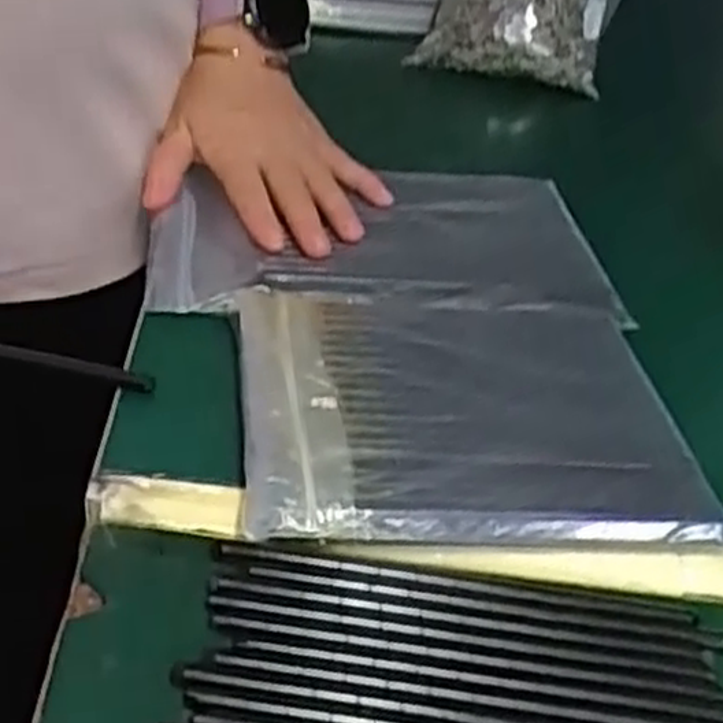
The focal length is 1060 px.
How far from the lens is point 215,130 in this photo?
0.583 meters

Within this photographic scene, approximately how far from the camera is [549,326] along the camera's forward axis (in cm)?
51.1

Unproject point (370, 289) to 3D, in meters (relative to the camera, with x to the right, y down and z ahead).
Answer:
(0.004, -0.035, 0.523)

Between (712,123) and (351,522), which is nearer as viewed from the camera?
(351,522)

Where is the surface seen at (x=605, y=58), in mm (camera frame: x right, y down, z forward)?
(299, -375, 1378)

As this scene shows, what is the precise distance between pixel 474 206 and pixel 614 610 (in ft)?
0.914

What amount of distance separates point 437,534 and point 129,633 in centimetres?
12.2

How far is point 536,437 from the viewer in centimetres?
44.3

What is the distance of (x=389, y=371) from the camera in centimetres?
46.2

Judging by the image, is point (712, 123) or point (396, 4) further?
point (712, 123)

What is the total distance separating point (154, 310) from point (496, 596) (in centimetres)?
21.8

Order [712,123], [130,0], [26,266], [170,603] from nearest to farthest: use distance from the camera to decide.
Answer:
[170,603], [130,0], [26,266], [712,123]

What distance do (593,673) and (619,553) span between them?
64 mm

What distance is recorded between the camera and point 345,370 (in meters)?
0.455

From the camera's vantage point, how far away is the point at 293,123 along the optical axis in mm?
600

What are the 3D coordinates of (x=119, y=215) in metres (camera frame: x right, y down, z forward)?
(-0.137, -0.082, 0.590)

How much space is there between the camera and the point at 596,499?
16.70 inches

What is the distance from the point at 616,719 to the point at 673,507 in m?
0.101

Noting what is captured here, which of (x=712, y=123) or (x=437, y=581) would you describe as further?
(x=712, y=123)

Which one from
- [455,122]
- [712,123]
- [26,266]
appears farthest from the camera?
[712,123]

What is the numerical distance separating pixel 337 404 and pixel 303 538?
6.9 cm

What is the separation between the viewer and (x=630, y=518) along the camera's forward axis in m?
0.419

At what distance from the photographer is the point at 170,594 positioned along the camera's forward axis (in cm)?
36.6
